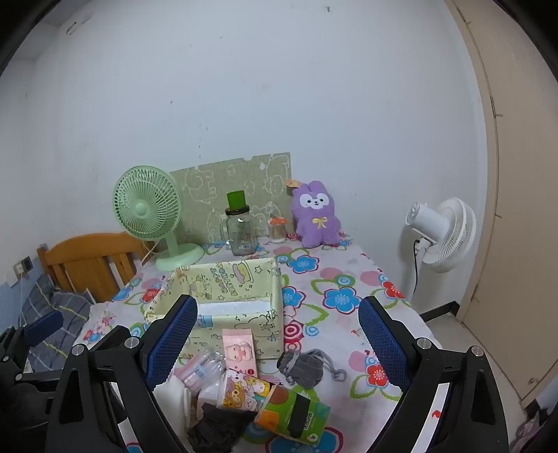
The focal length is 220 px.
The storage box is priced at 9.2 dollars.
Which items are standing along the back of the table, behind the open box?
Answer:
A fan, a glass jar with a green top, a patterned board and a plush toy
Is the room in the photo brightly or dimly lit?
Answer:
The room is brightly lit.
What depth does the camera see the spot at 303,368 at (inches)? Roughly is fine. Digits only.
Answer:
9
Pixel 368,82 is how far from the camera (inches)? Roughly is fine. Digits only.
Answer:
23
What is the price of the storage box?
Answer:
The storage box costs 9.2 dollars.
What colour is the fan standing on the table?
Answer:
Pale green
